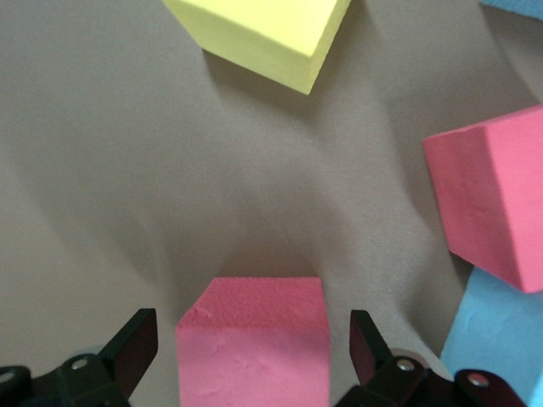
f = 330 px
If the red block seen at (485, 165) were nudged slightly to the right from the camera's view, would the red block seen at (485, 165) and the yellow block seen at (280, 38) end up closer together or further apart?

further apart

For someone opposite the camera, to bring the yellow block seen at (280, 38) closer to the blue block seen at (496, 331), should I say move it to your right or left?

left

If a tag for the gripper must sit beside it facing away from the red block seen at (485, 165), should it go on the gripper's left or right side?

left

